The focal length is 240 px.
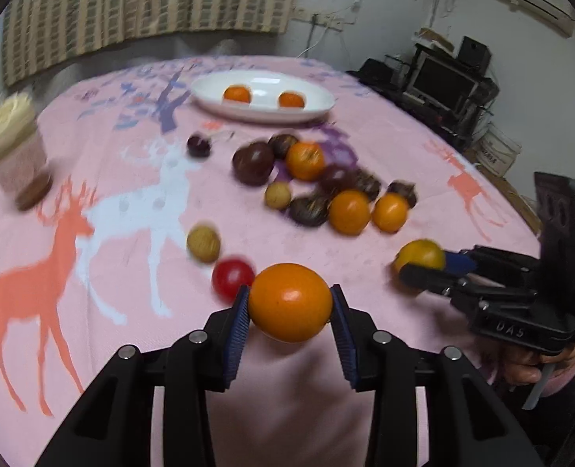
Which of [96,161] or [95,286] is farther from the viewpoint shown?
[96,161]

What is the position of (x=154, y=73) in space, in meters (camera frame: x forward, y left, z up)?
(0.446, 0.337, 0.406)

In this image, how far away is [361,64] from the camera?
1214mm

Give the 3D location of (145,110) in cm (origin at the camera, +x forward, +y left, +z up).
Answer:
(30.6, 23.1, 20.0)

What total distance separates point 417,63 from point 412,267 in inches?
68.44

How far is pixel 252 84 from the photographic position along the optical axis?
0.421 metres

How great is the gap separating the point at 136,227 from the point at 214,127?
0.185 m

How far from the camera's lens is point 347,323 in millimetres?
80

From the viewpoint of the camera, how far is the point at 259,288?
0.094 m

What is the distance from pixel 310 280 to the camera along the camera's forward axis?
9.5 centimetres

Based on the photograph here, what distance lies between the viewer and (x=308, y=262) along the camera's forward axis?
7.15 inches

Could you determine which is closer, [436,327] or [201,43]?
[436,327]

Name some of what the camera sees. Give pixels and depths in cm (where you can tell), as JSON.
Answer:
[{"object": "dark plum", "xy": [252, 163], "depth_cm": 21.3}, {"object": "cherry", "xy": [198, 146], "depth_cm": 23.1}, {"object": "desk", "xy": [143, 162], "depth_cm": 22.5}, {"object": "white oval dish", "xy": [316, 105]}]

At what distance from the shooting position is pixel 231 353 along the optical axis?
7.0 cm

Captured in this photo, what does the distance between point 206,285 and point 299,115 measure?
0.843ft

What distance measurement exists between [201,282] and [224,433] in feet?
0.328

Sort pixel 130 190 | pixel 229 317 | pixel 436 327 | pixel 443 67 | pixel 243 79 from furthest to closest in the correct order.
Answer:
1. pixel 443 67
2. pixel 243 79
3. pixel 130 190
4. pixel 436 327
5. pixel 229 317

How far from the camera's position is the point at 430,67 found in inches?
43.08
